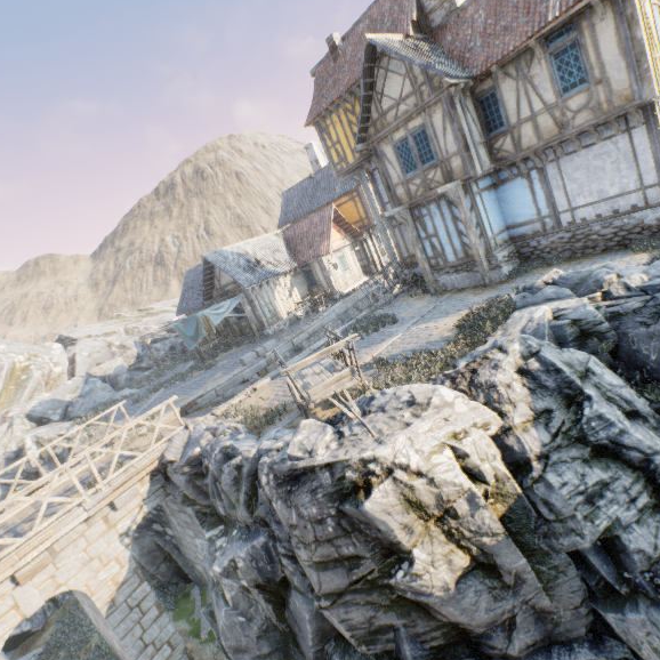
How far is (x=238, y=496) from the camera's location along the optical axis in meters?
8.85

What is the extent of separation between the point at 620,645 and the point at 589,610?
0.64 meters

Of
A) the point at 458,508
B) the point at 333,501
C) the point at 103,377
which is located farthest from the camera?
the point at 103,377

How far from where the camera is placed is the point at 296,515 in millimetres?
7243

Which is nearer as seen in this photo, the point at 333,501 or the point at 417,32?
the point at 333,501

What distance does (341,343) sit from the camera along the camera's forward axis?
27.3 ft

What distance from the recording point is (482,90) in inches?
484

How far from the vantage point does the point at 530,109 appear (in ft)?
37.7

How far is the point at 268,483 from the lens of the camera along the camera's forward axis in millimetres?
7800

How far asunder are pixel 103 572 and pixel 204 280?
58.8 ft

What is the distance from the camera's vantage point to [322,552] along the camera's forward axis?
278 inches

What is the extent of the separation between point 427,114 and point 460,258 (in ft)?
18.1

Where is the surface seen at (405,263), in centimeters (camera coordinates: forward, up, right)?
(1952, 363, 408)

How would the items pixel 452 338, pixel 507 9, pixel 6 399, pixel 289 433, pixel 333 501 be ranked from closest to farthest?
pixel 333 501
pixel 289 433
pixel 452 338
pixel 507 9
pixel 6 399

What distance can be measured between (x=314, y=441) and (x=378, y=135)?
1280 centimetres

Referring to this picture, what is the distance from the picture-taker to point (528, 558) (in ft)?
20.7

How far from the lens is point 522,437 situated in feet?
21.3

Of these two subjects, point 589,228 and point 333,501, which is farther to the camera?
point 589,228

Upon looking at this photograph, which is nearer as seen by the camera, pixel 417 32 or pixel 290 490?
pixel 290 490

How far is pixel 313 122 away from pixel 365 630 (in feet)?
65.9

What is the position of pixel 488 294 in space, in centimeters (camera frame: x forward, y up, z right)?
(1302, 131, 567)

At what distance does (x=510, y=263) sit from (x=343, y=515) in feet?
38.2

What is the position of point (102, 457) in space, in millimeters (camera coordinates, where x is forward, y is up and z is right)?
(13181, -4473, -8059)
